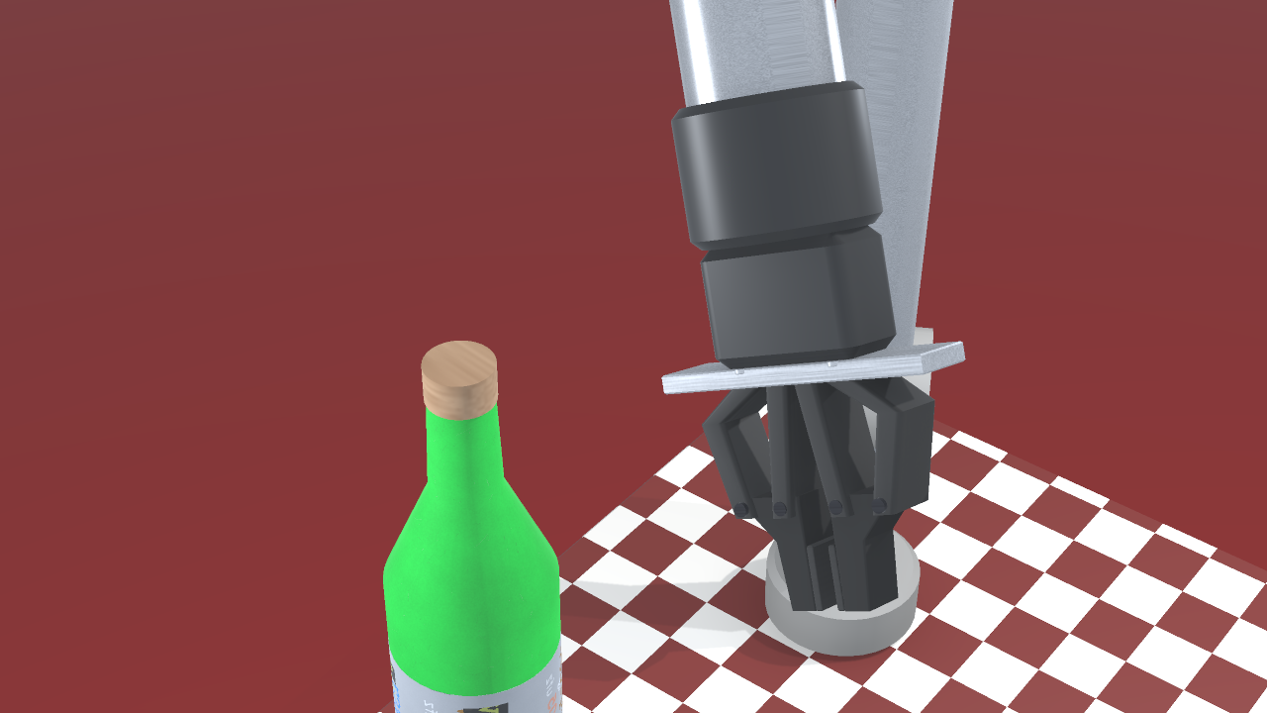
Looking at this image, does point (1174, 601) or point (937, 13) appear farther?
point (1174, 601)

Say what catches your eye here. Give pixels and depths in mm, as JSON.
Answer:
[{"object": "bottle", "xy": [470, 563], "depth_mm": 876}]

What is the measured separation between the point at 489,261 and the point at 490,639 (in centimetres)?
197.1

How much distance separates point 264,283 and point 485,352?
6.550 feet

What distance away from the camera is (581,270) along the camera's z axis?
111.15 inches

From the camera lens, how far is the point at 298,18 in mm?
3362

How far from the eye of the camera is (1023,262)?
2842 mm

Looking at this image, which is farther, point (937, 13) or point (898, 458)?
point (937, 13)

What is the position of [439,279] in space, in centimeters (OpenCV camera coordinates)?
(-25.6, -10.2, 280.6)

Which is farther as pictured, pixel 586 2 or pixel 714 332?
pixel 586 2

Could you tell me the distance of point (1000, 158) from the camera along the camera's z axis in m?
3.045

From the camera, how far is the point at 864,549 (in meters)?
0.628

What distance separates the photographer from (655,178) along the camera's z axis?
3.000 m

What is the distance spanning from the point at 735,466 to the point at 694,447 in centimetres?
61.7

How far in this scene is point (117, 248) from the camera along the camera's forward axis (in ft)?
9.383

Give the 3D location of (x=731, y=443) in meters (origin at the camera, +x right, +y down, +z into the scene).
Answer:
(0.030, 0.027, 0.652)

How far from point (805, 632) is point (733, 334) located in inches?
20.23

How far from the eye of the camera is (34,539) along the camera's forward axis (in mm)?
2406
